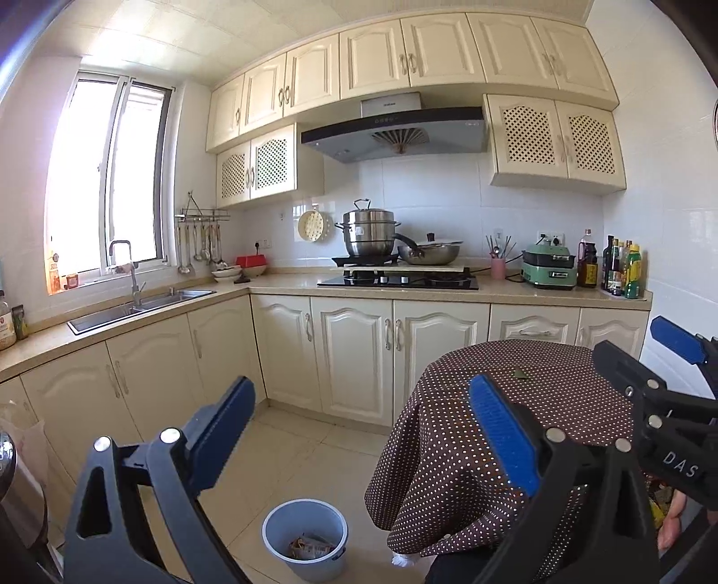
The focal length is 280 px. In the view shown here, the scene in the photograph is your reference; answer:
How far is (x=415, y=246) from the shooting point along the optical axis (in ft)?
3.860

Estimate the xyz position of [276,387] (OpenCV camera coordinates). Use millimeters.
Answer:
(-515, 525, 1557)

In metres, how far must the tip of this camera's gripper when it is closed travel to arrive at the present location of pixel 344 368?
1.246

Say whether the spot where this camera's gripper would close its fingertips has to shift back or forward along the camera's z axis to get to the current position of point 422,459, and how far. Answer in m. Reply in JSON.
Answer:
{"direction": "forward", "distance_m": 0.279}

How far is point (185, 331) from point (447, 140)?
1593 mm

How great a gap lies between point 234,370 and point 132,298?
0.737 m

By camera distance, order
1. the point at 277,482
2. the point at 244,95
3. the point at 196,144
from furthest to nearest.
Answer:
the point at 196,144 → the point at 244,95 → the point at 277,482

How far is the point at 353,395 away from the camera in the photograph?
135.5 centimetres

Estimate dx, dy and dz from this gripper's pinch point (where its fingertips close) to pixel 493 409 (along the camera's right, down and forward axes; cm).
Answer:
(5.2, 0.8, -3.7)

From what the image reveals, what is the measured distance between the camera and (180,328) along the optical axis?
1.035 m

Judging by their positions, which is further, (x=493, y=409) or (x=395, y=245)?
(x=395, y=245)

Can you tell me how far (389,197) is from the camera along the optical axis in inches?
64.28

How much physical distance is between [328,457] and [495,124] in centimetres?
182.8

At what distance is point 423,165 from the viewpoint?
4.965ft

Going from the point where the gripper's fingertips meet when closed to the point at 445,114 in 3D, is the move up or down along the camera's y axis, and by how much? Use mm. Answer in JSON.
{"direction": "up", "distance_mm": 840}

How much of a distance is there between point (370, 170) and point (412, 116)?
0.640m

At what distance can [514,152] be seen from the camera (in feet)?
3.404

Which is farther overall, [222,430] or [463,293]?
[463,293]

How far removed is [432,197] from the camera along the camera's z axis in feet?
5.034

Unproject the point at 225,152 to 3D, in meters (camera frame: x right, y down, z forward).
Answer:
(-1.014, -1.106, 1.664)

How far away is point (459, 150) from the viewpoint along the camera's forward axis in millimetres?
1371

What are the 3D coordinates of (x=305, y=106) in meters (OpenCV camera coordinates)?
(-0.318, -1.091, 1.252)

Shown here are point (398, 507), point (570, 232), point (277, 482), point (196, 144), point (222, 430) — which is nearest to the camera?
point (222, 430)

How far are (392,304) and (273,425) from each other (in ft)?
3.292

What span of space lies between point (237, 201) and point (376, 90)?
3.894 feet

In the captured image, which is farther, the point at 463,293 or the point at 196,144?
the point at 196,144

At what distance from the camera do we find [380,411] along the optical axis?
1.316 m
